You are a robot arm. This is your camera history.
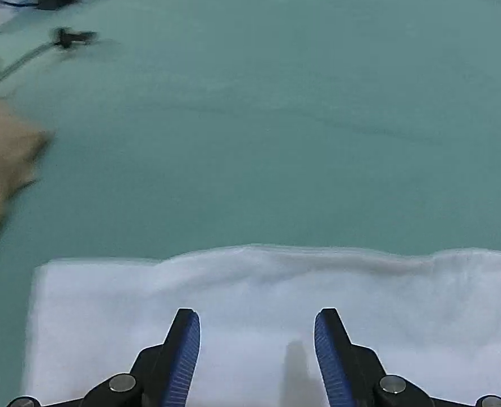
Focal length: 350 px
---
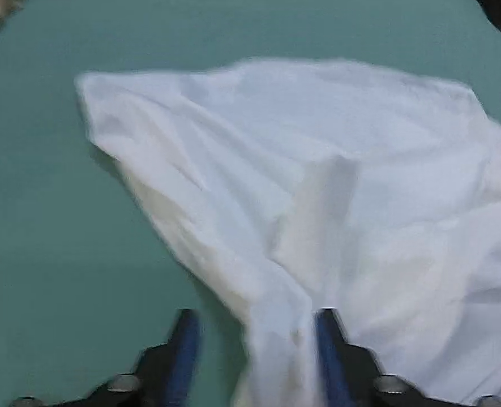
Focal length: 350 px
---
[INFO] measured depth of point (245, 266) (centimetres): 14.0
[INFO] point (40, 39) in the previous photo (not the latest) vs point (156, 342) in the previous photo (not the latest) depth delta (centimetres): 17.0
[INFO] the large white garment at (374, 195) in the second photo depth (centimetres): 17.3
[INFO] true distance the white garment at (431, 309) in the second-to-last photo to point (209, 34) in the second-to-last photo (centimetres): 29.0
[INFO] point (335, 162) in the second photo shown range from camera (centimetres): 17.1
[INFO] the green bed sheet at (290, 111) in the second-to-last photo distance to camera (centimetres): 23.5
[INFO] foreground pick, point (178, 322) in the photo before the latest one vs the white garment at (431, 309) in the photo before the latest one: point (178, 322) in the photo before the latest one
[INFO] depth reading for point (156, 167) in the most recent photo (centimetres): 16.5
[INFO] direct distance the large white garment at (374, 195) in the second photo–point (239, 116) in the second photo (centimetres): 8.7
